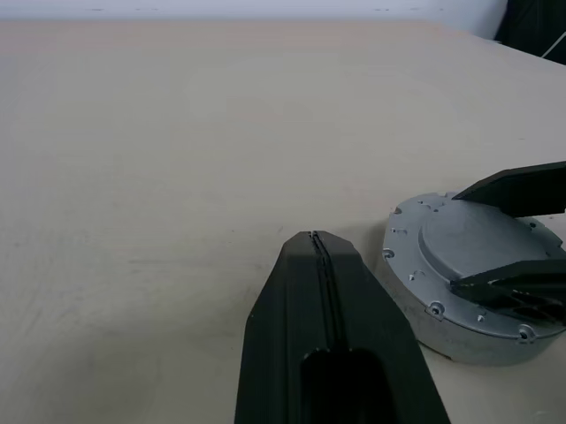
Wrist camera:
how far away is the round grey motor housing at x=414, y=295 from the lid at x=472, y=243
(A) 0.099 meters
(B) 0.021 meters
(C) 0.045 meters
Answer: C
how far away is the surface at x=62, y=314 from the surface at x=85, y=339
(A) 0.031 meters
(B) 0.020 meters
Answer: B
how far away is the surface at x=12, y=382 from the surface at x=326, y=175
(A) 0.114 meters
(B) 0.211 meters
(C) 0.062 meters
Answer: B
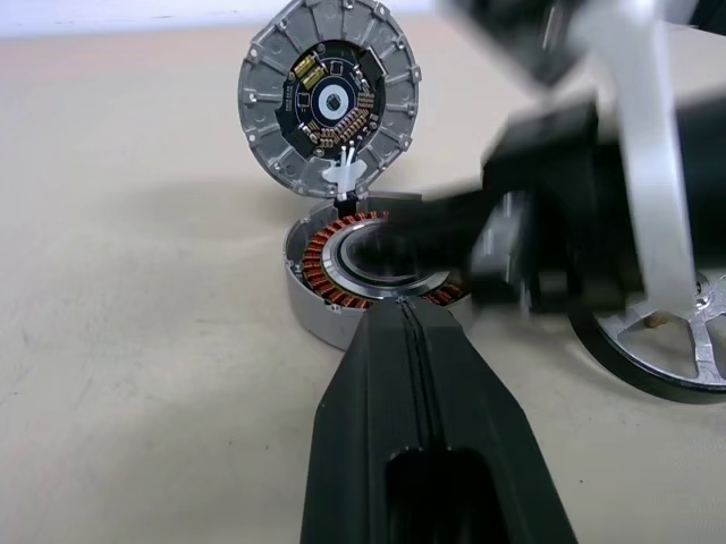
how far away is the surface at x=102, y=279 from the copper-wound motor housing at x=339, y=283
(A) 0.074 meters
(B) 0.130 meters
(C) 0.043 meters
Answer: B
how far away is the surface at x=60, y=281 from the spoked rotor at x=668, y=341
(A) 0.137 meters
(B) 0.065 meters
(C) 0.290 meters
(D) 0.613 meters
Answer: C
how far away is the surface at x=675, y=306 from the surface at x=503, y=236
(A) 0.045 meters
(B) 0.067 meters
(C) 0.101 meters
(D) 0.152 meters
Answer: A
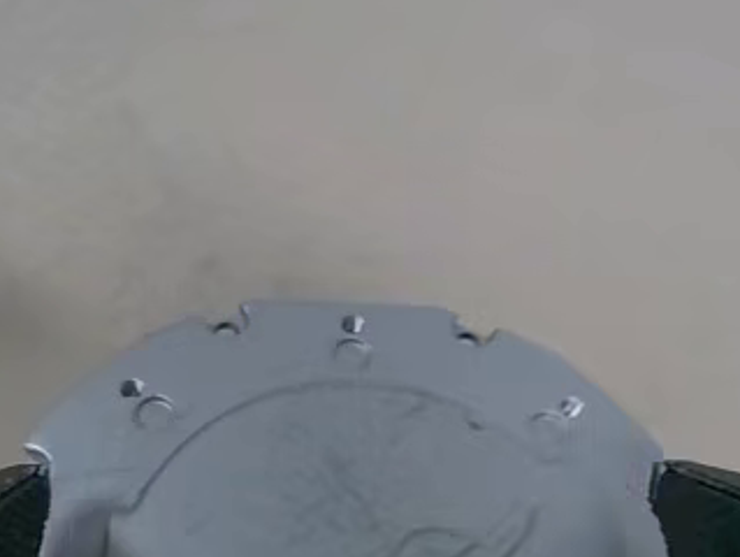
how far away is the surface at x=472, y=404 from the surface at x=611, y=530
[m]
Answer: 0.021 meters
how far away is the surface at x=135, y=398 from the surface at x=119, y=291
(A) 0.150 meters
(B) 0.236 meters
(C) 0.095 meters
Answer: C
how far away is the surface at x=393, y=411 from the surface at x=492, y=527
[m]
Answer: 0.018 meters
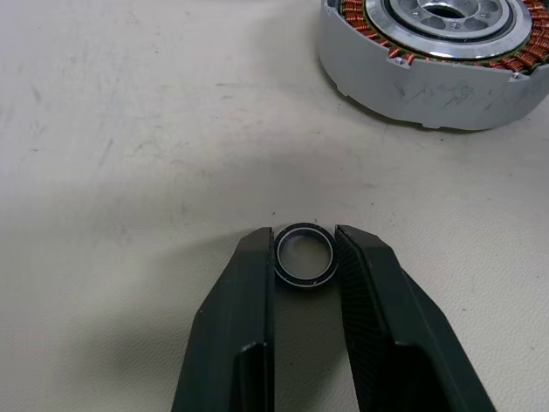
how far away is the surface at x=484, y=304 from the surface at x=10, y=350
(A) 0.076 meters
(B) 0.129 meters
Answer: B
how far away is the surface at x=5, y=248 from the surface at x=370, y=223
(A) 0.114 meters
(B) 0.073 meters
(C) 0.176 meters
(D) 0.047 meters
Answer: A
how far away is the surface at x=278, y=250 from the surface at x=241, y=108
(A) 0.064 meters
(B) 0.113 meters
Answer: A
